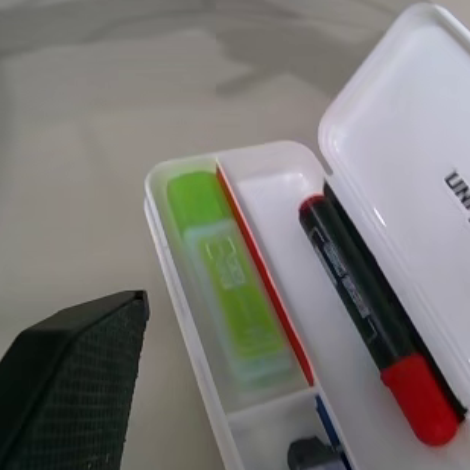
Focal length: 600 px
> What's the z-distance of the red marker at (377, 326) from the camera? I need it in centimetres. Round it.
around 23 centimetres
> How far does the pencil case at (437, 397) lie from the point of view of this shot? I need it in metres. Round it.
around 0.22 metres
